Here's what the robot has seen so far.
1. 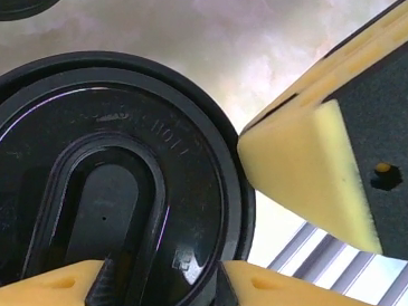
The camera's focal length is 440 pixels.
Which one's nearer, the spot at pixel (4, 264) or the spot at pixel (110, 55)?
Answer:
the spot at pixel (4, 264)
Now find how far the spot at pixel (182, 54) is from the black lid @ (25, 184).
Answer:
167 mm
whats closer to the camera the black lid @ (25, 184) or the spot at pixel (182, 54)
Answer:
the black lid @ (25, 184)
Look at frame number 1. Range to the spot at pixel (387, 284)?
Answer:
290 mm
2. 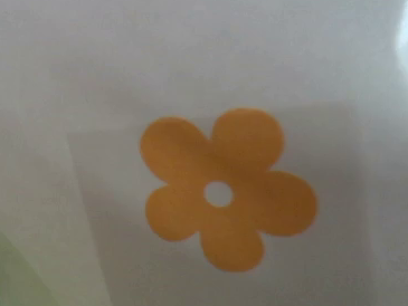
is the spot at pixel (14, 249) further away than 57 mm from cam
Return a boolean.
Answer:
true
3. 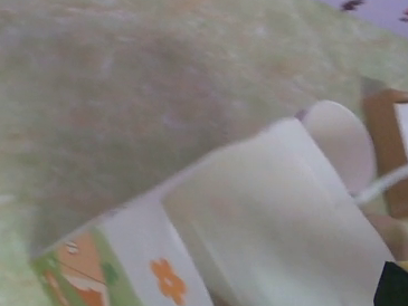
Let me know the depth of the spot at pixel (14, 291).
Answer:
395 mm
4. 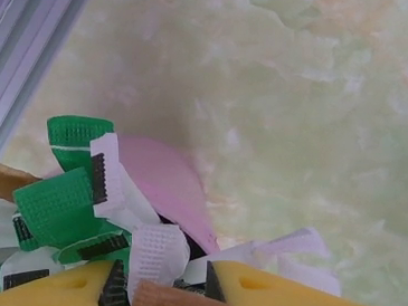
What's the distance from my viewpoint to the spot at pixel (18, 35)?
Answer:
299 mm
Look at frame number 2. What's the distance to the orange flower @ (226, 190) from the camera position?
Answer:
66 mm
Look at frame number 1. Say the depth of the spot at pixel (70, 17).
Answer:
230 mm
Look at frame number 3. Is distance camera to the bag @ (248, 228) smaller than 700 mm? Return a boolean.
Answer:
true
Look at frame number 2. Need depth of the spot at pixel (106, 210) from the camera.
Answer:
72 mm
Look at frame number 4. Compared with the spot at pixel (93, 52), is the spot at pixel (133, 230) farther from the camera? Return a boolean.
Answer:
false
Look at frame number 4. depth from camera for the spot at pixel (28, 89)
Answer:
296 mm
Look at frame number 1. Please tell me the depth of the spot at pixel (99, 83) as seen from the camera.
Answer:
114 mm
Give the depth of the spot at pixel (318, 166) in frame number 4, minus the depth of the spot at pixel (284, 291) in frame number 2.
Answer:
239 mm
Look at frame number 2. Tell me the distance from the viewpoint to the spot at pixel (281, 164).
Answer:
63 mm
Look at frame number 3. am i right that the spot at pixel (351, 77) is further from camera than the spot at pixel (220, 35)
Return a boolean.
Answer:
true
